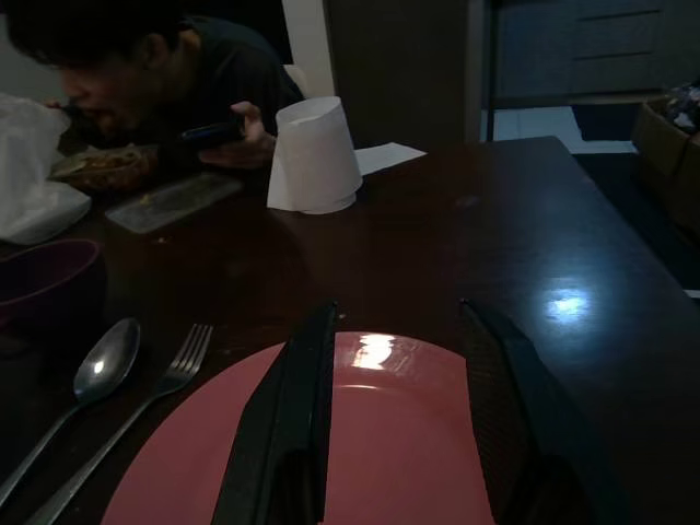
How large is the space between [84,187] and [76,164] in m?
0.049

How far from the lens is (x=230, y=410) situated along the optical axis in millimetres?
257

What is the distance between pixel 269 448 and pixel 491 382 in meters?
0.044

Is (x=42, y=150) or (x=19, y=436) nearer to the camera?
(x=19, y=436)

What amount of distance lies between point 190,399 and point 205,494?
2.22 inches

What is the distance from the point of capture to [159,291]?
16.21 inches

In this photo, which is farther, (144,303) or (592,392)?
(144,303)

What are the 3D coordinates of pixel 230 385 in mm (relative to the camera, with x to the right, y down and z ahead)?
(-74, 79, 268)

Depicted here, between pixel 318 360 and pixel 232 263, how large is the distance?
14.89 inches

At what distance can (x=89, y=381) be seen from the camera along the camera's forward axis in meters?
0.297

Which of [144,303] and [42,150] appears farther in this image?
[42,150]

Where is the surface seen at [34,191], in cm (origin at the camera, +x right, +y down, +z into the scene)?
(-39.4, -7.9, 54.1)

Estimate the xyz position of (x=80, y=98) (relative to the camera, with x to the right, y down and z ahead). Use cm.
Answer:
(-37.5, -21.7, 60.3)

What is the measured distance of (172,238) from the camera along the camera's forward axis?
508mm

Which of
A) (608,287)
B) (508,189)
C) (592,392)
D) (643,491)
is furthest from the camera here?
(508,189)

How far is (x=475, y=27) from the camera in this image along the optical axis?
128.3 cm

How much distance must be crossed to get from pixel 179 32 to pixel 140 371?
0.559 meters

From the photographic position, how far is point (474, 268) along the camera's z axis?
0.373m

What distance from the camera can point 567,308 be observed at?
0.311 metres

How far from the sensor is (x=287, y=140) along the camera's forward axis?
477 millimetres

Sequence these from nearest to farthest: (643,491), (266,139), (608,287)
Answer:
(643,491) < (608,287) < (266,139)

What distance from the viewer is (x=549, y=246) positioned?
1.258 ft

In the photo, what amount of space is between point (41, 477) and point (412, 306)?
25.8 centimetres
